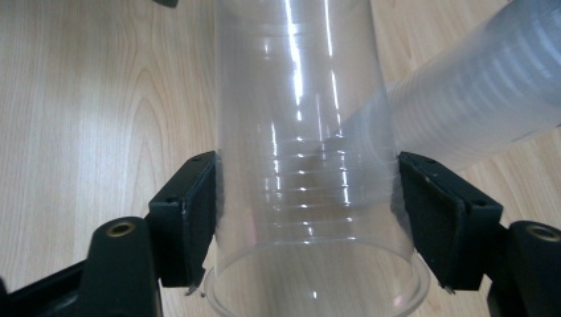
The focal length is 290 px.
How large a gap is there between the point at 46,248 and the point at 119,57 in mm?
156

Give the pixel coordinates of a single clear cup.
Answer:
(304, 164)

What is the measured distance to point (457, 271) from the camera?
0.226 feet

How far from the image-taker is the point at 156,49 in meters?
0.25

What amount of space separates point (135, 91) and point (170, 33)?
66 millimetres

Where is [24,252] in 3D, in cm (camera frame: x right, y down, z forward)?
(-16.6, 6.2, 18.6)

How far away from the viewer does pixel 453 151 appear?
0.441ft

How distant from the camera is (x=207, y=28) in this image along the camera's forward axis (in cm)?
27.1

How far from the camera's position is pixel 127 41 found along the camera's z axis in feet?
0.81

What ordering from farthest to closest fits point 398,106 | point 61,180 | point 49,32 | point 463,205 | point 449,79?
point 49,32 > point 61,180 > point 398,106 > point 449,79 > point 463,205

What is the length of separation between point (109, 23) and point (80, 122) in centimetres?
9.5

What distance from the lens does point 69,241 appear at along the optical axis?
0.19 meters

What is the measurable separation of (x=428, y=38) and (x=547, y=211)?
0.23m

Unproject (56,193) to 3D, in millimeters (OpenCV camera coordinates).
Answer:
(-157, 25, 200)

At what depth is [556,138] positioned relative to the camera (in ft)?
1.11

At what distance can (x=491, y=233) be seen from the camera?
0.217 ft

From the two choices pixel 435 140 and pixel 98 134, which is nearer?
pixel 435 140

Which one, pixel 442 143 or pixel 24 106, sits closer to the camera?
pixel 442 143
